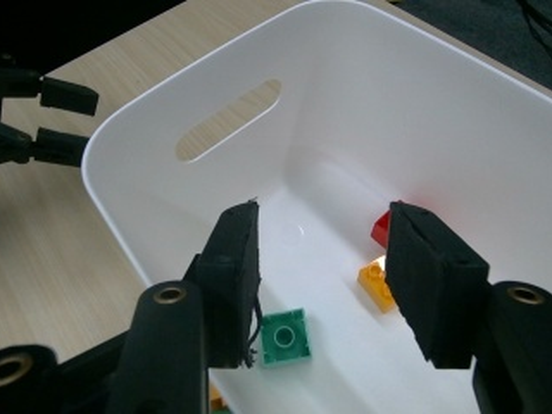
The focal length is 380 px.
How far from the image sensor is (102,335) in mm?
282

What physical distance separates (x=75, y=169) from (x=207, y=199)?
172 millimetres

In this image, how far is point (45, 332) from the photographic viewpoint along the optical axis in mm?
287

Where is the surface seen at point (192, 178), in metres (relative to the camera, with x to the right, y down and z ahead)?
(-0.055, -0.019, 0.249)

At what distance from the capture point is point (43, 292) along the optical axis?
30.4 cm

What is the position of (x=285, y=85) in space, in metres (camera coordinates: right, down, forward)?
(0.007, -0.082, 0.252)

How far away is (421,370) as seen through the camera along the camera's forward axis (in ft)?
0.80

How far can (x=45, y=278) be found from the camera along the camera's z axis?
30.9 centimetres

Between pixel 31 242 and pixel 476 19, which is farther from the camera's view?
pixel 476 19

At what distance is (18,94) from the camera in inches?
11.41

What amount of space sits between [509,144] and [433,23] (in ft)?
4.80

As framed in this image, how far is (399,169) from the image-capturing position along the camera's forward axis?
10.89 inches

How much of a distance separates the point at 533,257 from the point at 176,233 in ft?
0.74

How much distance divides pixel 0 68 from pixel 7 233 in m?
0.14

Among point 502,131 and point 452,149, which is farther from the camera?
point 452,149

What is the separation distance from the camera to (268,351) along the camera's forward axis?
0.25 meters

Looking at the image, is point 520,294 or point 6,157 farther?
point 6,157

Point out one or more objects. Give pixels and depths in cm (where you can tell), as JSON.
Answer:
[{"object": "orange brick", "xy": [373, 283], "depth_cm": 25.6}, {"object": "red brick", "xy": [380, 230]}, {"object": "green brick", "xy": [285, 338], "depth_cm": 24.8}]
